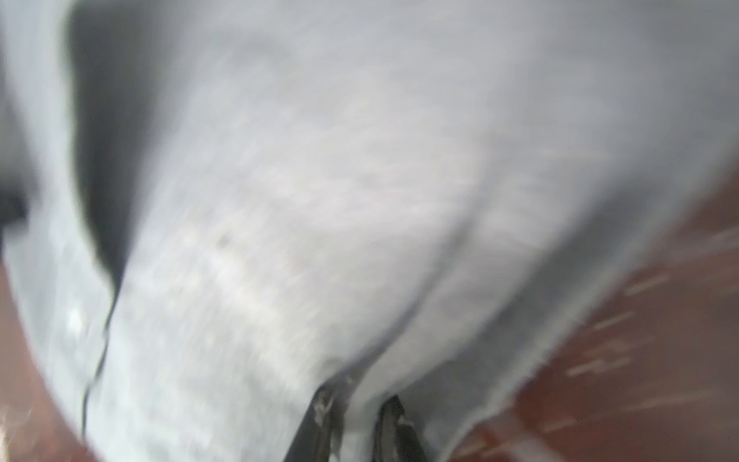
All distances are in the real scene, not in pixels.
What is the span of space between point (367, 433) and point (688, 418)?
8.1 cm

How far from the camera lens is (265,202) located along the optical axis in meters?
0.083

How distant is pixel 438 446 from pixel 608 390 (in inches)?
1.88

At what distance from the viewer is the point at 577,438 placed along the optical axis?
8.3 cm

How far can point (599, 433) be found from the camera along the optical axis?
81 mm

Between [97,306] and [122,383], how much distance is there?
3.4 cm

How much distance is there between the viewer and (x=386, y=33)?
0.070 m

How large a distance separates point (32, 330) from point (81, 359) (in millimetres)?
58

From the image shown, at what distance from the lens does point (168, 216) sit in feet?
0.307

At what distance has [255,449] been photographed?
4.15 inches

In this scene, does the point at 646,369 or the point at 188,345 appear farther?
the point at 188,345

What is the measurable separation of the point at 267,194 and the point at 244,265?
0.075 feet

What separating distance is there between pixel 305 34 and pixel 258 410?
112 millimetres

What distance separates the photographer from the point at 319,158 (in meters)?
0.077

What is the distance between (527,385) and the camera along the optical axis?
85 millimetres

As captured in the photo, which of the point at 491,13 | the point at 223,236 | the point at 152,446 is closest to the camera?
the point at 491,13

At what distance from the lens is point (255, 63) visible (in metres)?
0.078

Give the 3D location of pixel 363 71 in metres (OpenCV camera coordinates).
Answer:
(-0.002, -0.036, 0.071)

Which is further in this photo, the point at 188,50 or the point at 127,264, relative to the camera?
the point at 127,264

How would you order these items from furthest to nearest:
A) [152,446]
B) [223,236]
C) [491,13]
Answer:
[152,446], [223,236], [491,13]

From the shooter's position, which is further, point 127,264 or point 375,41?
point 127,264

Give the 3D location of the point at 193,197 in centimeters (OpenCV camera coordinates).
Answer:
(-5.5, -1.0, 8.9)

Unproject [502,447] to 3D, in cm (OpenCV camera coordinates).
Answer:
(3.8, 5.9, 8.9)
